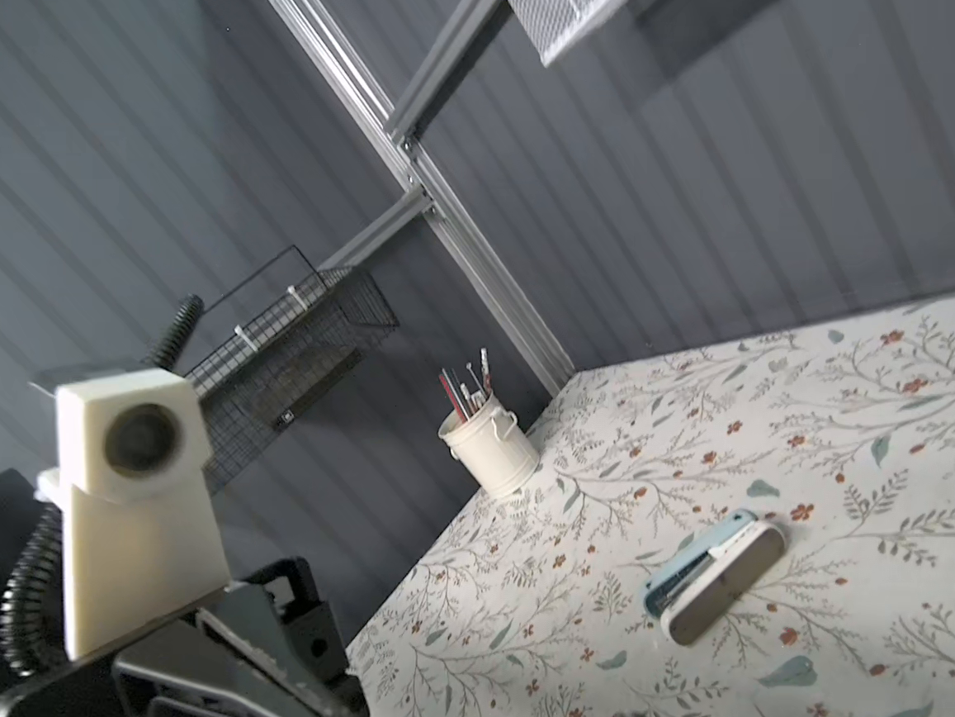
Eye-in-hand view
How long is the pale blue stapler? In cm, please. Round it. 10 cm
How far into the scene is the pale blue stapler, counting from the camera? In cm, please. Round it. 38 cm
